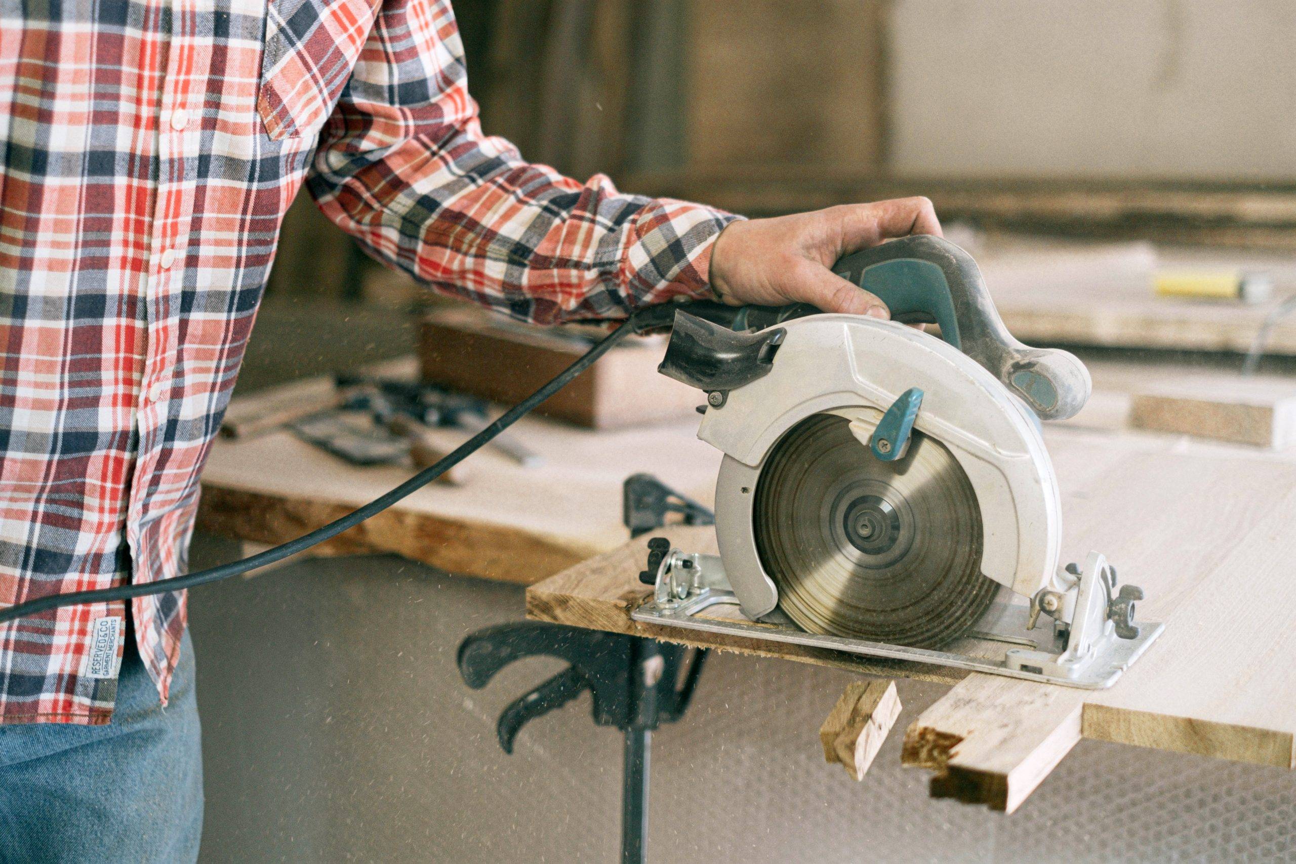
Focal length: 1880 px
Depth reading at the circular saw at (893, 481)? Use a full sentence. Seen from the camera, the circular saw at (893, 481) lies at a depth of 108.8 cm.
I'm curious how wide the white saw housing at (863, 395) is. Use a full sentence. The width across the white saw housing at (863, 395) works out to 20.1 cm.
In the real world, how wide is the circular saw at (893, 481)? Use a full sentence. The real-world width of the circular saw at (893, 481) is close to 22.6 cm.
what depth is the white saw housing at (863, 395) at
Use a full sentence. The camera is separated from the white saw housing at (863, 395) by 107.5 cm.
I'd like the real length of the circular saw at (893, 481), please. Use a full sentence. The longest measurement of the circular saw at (893, 481) is around 33.1 cm.
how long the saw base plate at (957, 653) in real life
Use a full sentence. The true length of the saw base plate at (957, 653), not its pixel size, is 29.5 cm.
